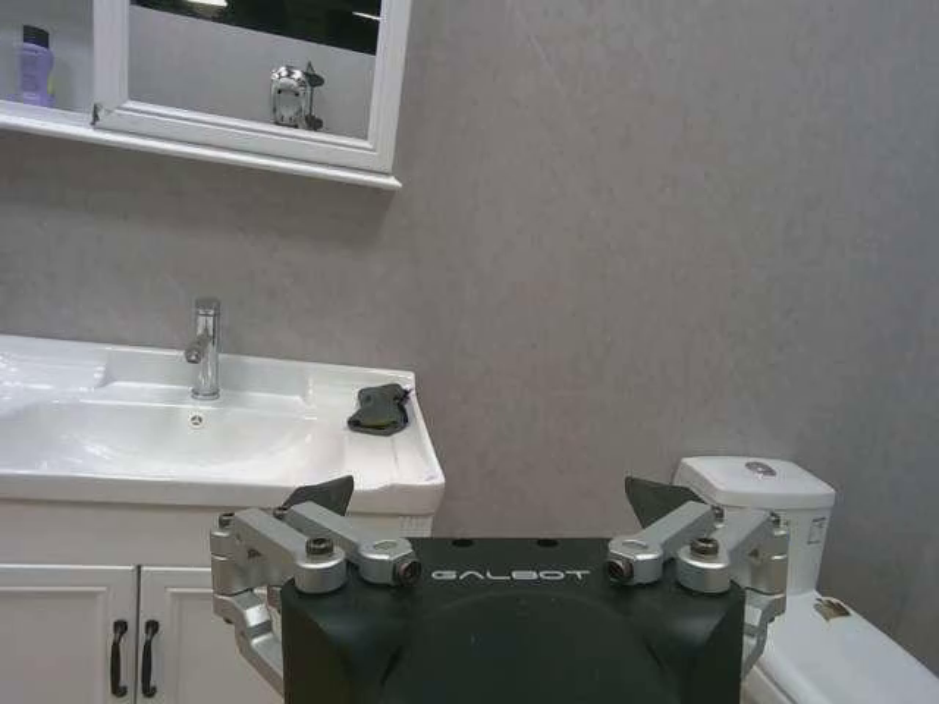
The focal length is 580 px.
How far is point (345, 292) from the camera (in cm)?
106.5
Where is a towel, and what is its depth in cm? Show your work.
Location: (379, 408)
Edges: (357, 409), (407, 409)
Size in pixels = 407 - 357 = 50 px
True size ~ 9.1 cm
Distance = focal length * true size / size in pixels = 580 * 9.1 / 50 = 105.6 cm
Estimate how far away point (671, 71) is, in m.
1.06
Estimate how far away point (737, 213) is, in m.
1.16
